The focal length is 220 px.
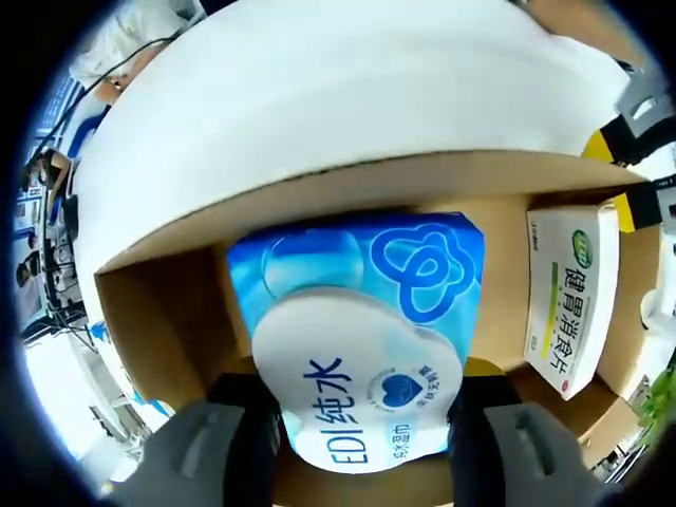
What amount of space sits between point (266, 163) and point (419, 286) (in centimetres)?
11.7

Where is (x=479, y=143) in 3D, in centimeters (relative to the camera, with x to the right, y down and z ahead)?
(8.3, -7.6, 11.6)

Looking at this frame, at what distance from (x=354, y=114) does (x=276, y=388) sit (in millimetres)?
148

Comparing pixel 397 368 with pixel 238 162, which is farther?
pixel 238 162

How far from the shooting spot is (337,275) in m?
0.066

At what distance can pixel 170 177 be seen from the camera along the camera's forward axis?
0.129 m

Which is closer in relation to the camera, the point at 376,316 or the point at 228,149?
the point at 376,316

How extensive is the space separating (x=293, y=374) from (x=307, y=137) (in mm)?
126

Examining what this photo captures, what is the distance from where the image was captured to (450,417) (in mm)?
66

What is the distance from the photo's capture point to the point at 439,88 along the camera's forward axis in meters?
0.111

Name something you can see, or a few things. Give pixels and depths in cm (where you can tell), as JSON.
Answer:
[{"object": "green-marked carton", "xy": [575, 296]}, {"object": "wipes pack", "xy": [359, 338], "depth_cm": 6.3}, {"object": "lid", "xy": [343, 364], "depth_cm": 6.5}, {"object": "box", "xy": [160, 317]}]

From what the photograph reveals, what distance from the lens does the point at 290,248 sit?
67 mm

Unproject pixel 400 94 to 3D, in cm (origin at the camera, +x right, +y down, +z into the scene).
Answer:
(3.1, -10.6, 11.4)

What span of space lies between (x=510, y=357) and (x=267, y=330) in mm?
181

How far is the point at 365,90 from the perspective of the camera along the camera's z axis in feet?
0.375

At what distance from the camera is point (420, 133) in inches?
4.63

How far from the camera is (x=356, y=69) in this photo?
0.111 meters
